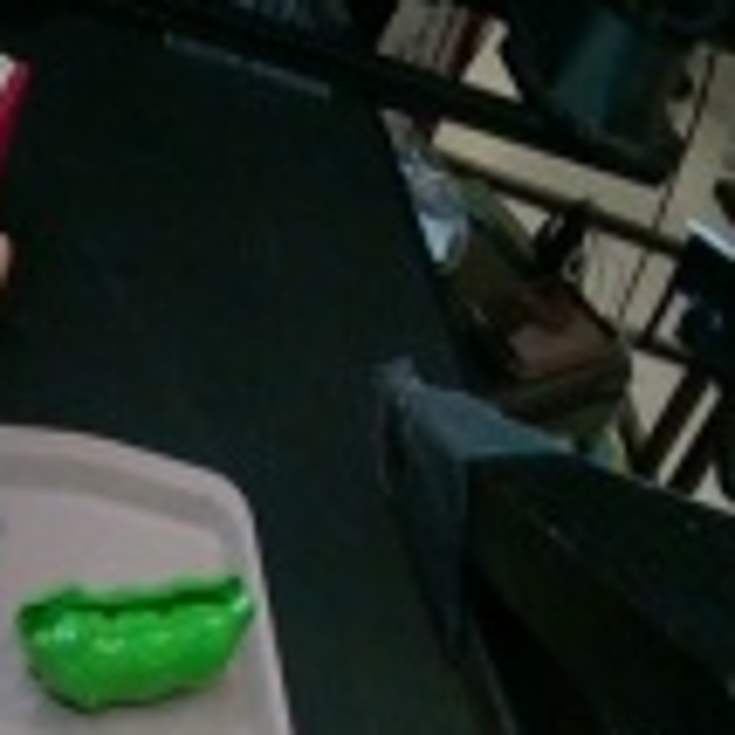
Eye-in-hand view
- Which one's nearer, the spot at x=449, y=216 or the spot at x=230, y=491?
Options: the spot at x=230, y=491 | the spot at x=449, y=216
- the spot at x=230, y=491
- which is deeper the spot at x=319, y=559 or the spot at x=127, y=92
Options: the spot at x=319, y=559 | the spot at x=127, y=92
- the spot at x=127, y=92
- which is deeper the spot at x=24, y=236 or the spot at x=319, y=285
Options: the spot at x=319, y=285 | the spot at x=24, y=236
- the spot at x=319, y=285
